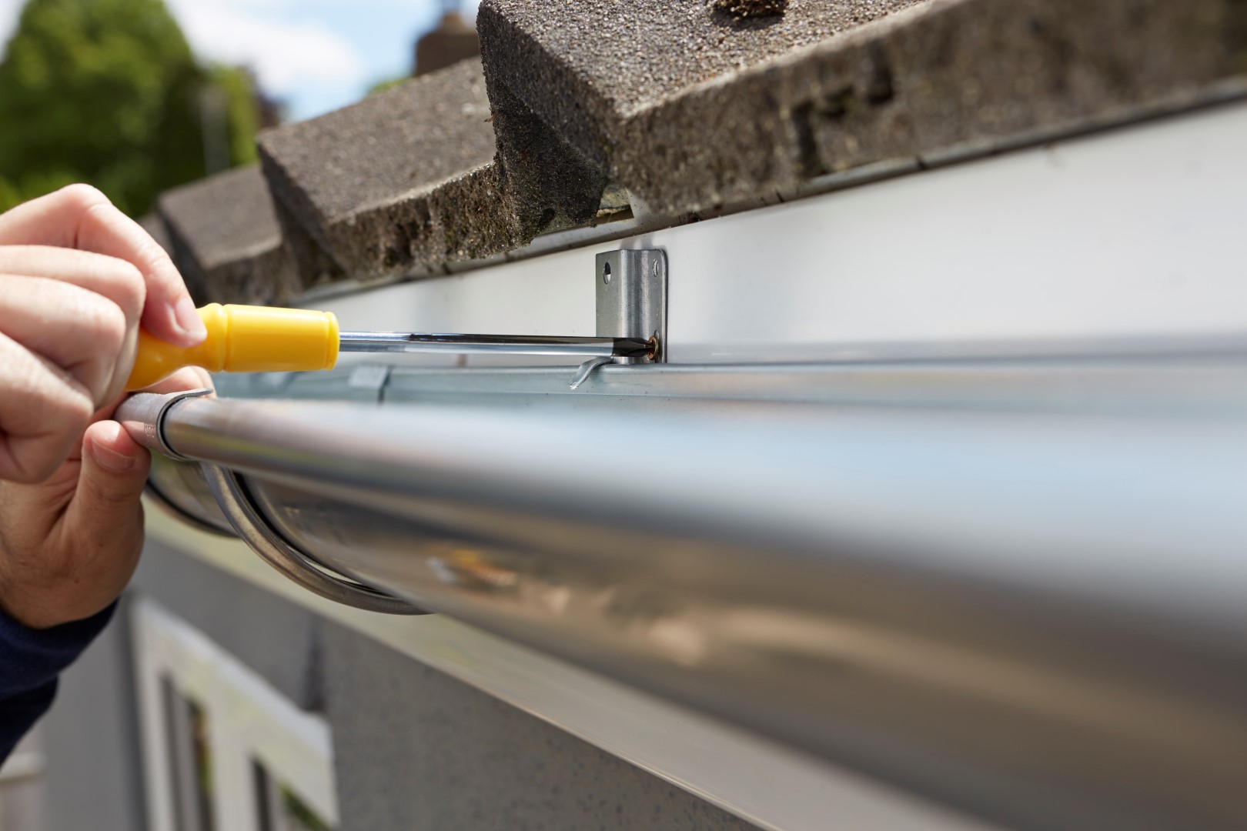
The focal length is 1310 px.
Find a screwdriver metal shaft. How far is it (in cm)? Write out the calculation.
Position in the image: (490, 344)
Endpoints: (338, 339), (653, 349)
Apparent size = √((653 − 338)² + (349 − 339)²) = 315 px
Physical size ≈ 12.6 cm
Distance = focal length × physical size ÷ apparent size = 1310 × 12.6 ÷ 315 = 52.4 cm
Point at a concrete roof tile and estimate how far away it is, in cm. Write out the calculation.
Position in the image: (396, 177)
Endpoints: (272, 189), (494, 167)
Apparent size = √((494 − 272)² + (189 − 167)²) = 223 px
Physical size ≈ 13.1 cm
Distance = focal length × physical size ÷ apparent size = 1310 × 13.1 ÷ 223 = 77.0 cm
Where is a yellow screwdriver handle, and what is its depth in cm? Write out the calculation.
Position in the image: (243, 343)
Endpoints: (136, 358), (335, 330)
Apparent size = √((335 − 136)² + (358 − 330)²) = 201 px
Physical size ≈ 7.2 cm
Distance = focal length × physical size ÷ apparent size = 1310 × 7.2 ÷ 201 = 46.9 cm
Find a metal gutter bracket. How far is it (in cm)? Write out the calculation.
Position in the image: (630, 304)
Endpoints: (617, 362), (643, 248)
Apparent size = √((643 − 617)² + (362 − 248)²) = 117 px
Physical size ≈ 4.9 cm
Distance = focal length × physical size ÷ apparent size = 1310 × 4.9 ÷ 117 = 54.9 cm
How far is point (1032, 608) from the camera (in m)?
0.294
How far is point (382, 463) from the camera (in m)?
0.389
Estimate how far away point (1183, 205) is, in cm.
38.6
